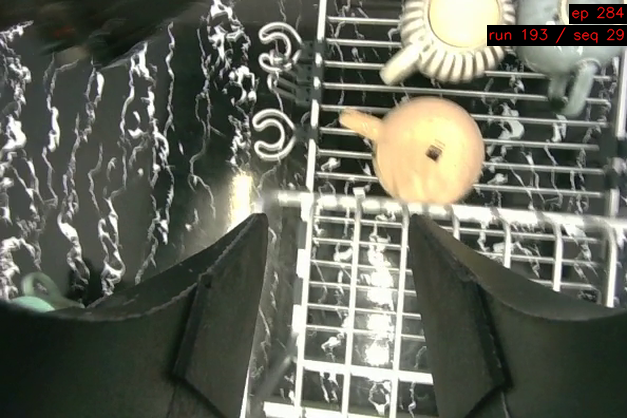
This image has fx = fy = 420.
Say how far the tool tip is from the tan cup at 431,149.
Looks like 8.3 inches.

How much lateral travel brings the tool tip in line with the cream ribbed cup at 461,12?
Looks like 4.1 inches to the right.

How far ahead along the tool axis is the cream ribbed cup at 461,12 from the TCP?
9.6 inches in the pointing direction.

